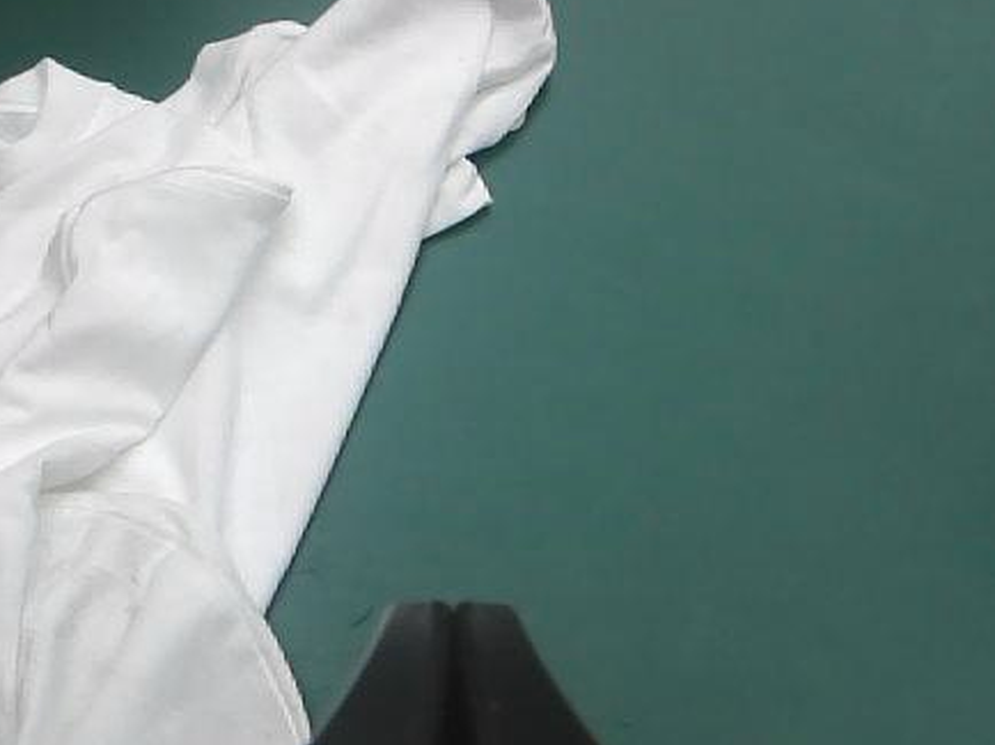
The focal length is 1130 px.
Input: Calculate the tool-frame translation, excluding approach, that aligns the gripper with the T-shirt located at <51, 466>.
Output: The alignment correction needed for the T-shirt located at <51, 466> in the gripper frame is 5.0 in to the left and 3.1 in down.
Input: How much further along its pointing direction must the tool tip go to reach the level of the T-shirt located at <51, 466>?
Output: That'd be 9.0 in.
